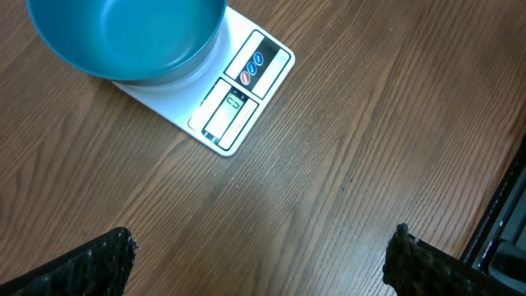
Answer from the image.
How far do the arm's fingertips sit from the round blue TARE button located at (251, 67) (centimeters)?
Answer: Roughly 25.3cm.
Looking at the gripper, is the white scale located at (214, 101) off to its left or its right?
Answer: Left.
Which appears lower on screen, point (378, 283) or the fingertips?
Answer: Point (378, 283).
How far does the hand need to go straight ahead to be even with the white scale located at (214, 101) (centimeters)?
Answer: Roughly 22.4cm.
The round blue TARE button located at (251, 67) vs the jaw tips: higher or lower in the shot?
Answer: Higher.
